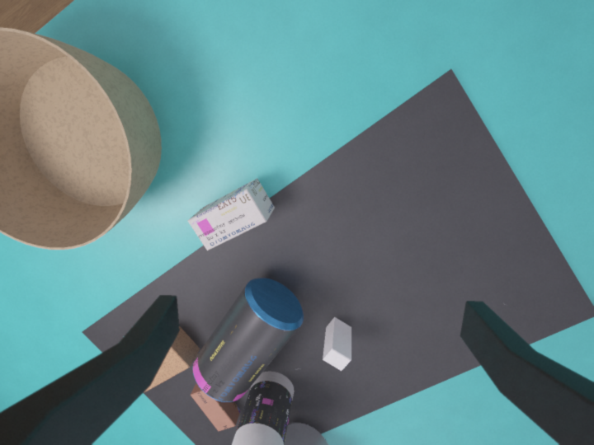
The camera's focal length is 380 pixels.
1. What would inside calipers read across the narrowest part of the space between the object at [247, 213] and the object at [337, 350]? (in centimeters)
about 14 centimeters
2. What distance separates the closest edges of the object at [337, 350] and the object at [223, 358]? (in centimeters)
about 3 centimeters
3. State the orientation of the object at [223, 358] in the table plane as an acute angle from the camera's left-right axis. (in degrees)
about 57 deg
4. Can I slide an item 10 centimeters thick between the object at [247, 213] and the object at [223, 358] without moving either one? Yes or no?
no
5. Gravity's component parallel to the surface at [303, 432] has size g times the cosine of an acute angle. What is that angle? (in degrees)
about 0 deg
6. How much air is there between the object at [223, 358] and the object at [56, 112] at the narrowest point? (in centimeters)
about 12 centimeters
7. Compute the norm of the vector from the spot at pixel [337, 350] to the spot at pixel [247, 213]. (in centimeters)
about 16 centimeters
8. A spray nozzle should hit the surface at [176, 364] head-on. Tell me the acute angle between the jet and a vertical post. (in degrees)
about 0 deg
